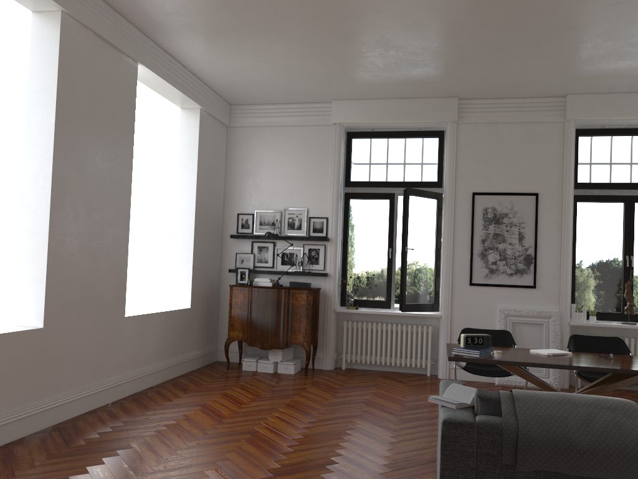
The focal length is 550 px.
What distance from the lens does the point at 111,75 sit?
221 inches

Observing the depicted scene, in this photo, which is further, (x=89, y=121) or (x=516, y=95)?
(x=516, y=95)

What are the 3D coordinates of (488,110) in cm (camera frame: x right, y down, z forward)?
(240, -200, 781)

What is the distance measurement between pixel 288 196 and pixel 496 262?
3.19 m

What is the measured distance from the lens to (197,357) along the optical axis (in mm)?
7832

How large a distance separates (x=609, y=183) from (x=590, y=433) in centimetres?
570

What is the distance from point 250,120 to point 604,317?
5.91 metres

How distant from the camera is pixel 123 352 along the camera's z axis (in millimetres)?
5986

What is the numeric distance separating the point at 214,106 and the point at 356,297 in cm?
352

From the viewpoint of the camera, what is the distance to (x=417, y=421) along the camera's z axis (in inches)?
216

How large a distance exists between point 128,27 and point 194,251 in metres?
3.02

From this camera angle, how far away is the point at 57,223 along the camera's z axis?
4889 millimetres

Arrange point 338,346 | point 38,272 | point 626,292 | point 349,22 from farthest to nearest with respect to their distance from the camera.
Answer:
point 338,346
point 626,292
point 349,22
point 38,272

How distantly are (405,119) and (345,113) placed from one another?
0.89 m

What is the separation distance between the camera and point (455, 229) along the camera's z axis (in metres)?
7.89

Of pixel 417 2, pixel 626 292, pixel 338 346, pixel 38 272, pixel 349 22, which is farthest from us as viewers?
pixel 338 346

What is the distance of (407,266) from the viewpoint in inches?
306

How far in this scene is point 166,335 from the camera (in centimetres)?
695

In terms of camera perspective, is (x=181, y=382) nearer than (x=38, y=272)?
No

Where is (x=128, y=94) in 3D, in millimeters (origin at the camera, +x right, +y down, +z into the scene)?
(-2043, -1684, 5928)

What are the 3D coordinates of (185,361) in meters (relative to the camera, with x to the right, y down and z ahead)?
(-1.80, 1.48, 7.44)

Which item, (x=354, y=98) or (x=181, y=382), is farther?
(x=354, y=98)

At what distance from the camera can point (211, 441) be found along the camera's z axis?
462 centimetres
